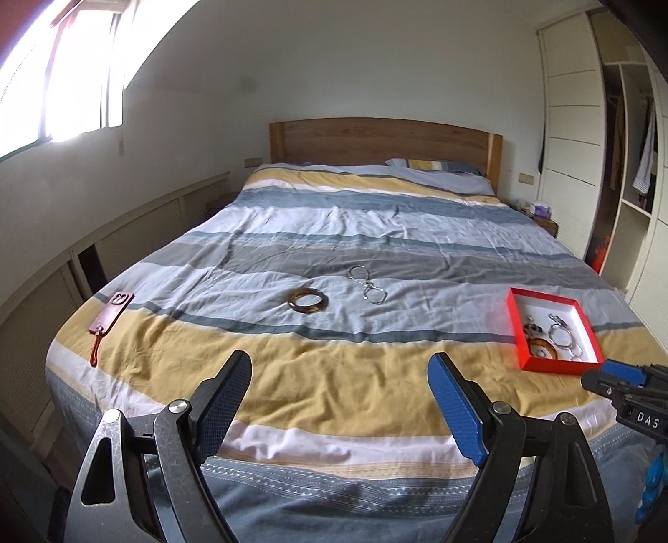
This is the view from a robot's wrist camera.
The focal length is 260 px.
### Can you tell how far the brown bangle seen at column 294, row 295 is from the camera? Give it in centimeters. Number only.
53.0

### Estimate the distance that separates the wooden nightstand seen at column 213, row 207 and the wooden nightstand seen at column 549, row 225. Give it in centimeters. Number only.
269.5

